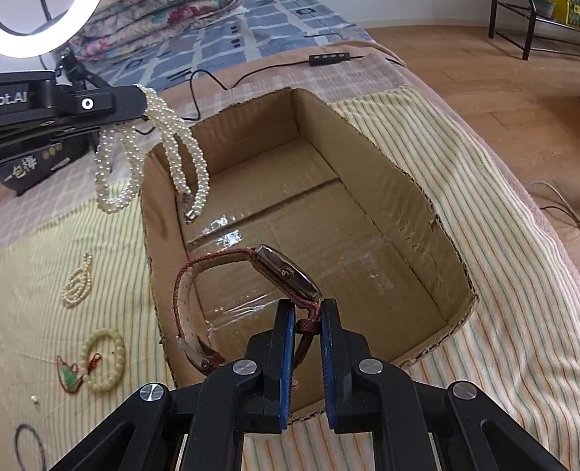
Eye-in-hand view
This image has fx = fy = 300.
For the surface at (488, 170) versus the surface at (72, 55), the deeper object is the surface at (72, 55).
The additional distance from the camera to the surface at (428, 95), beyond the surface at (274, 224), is 4 inches.
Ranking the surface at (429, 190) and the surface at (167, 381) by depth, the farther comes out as the surface at (429, 190).
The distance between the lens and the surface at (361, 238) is 9 inches.
